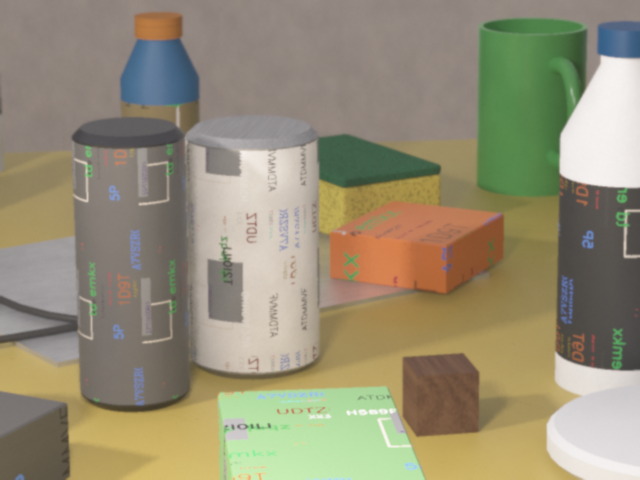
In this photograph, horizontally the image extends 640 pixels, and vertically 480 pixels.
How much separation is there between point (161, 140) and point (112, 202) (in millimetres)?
37

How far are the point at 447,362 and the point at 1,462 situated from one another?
0.732 feet

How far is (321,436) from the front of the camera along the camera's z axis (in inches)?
30.93

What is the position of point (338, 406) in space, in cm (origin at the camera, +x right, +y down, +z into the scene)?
(0.7, 6.2, 81.7)

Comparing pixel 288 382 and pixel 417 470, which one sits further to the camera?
pixel 288 382

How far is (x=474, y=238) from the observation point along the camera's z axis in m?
1.256

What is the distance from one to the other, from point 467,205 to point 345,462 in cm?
69.4

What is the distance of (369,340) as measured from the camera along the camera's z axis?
45.46 inches

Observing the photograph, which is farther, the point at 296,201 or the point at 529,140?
the point at 529,140

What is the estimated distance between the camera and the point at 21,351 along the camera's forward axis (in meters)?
1.139

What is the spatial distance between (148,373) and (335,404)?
23.5cm

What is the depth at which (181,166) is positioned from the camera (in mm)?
1030

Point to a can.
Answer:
(253,246)

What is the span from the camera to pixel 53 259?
130.4 centimetres

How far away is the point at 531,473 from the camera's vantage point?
0.964 meters

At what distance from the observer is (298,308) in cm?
108.8

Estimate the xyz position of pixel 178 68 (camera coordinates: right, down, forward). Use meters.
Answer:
(-0.088, -0.106, 1.365)

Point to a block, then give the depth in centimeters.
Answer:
[440, 394], 100.7 centimeters

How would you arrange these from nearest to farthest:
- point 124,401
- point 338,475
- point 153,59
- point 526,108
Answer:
point 338,475, point 124,401, point 153,59, point 526,108
